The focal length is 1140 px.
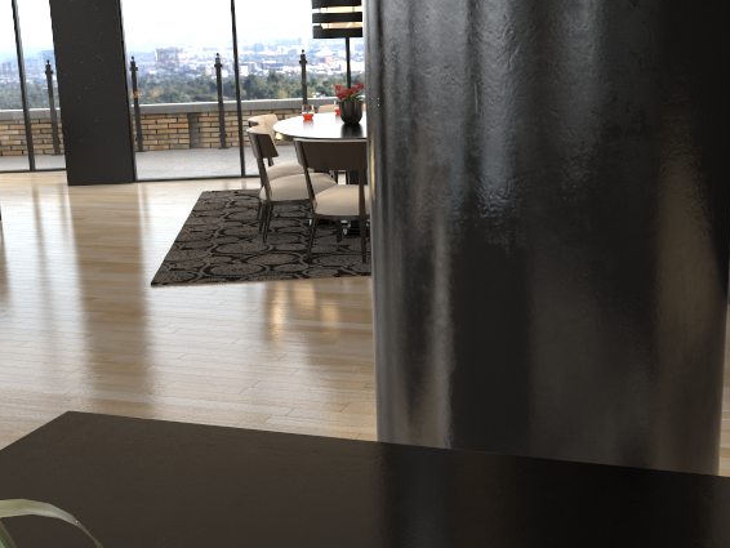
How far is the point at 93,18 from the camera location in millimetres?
11023

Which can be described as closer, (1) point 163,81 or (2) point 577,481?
(2) point 577,481

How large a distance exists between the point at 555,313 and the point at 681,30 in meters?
0.62

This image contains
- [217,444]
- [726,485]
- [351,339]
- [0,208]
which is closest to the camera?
[726,485]

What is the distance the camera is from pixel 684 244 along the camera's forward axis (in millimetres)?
2432

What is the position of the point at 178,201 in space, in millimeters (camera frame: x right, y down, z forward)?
(-1664, -643, 10157)

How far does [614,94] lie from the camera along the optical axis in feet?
7.44

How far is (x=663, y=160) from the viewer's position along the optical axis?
2352 mm

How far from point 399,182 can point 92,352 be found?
3613 millimetres

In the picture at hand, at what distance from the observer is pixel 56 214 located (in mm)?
9720

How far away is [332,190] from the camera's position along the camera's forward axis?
7.60 metres

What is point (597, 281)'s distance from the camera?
7.69 ft

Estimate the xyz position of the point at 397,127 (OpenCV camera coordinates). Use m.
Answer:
(0.07, -0.30, 2.32)

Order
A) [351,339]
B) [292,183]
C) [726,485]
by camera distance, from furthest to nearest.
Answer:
[292,183], [351,339], [726,485]

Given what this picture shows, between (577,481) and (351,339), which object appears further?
(351,339)

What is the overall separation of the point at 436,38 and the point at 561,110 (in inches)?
11.1

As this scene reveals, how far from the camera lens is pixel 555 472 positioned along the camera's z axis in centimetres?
130

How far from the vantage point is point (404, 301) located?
2.40 meters

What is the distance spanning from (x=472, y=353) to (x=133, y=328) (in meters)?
3.96

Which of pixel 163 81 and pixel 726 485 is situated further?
pixel 163 81

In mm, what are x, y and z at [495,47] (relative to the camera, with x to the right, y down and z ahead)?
(251, -435, 2212)

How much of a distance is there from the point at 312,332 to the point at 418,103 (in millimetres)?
3643

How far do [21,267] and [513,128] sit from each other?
6.01 m
